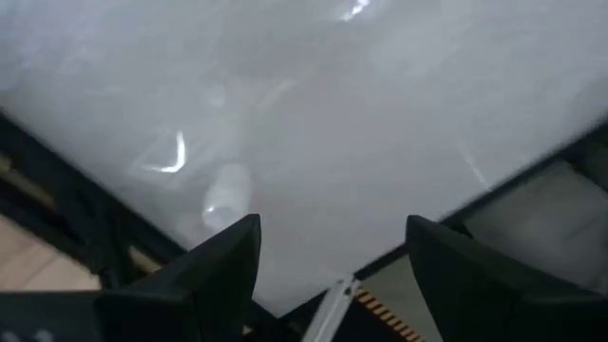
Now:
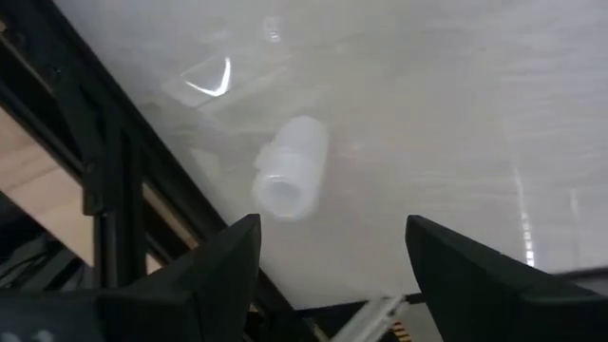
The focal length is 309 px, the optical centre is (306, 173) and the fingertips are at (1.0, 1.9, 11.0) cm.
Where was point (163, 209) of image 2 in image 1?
[149, 263]
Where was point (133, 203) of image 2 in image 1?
[125, 259]
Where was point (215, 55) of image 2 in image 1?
[166, 134]
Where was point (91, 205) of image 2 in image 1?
[94, 266]
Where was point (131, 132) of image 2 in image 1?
[114, 212]
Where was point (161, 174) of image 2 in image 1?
[142, 236]
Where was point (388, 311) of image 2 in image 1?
[344, 291]
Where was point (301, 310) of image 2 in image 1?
[282, 316]
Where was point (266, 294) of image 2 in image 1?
[250, 311]
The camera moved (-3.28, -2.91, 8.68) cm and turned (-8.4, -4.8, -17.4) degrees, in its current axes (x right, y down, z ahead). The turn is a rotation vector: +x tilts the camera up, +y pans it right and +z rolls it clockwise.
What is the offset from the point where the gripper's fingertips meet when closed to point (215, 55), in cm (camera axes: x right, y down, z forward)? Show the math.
In image 1: (166, 134)
Lens distortion: small
With the camera's turn undone = (166, 134) rotated by (8.4, 4.8, 17.4) degrees = (216, 52)
Parallax in y = 52 - 55 = -3 px, too small to triangulate
Depth ≈ 19.1 cm
Right of the camera = (x - centre x) * depth / focal length = (215 - 306) * 19.1 / 309 = -5.6 cm
Down from the camera = (y - centre y) * depth / focal length = (55 - 173) * 19.1 / 309 = -7.3 cm
Offset = (right, down, depth) - fingertips = (-5.6, -7.3, 19.1) - (1.0, 1.9, 11.0) = (-6.6, -9.2, 8.1) cm
Between the fingers? no
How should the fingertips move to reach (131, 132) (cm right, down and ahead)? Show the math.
In image 1: (114, 212)
Lens distortion: small, but there's too little parallax to triangulate reliably
Depth ≈ 21.6 cm
Right of the camera ≈ -12.4 cm
Down from the camera ≈ -2.9 cm
Offset = (right, down, depth) - fingertips = (-12.4, -2.9, 21.6) - (1.0, 1.9, 11.0) = (-13.4, -4.8, 10.6) cm
Between the fingers? no
